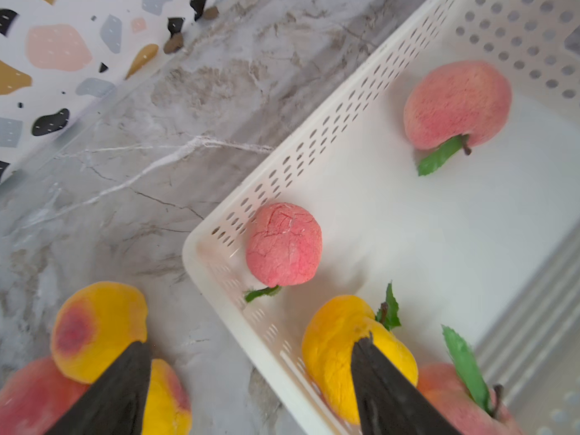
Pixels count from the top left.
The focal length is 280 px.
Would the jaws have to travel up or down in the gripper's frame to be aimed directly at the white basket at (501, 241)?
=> Down
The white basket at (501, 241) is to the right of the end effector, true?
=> Yep
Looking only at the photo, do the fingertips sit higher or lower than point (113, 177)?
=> Lower
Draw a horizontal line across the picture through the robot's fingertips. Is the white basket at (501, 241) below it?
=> Nope
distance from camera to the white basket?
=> 237 mm
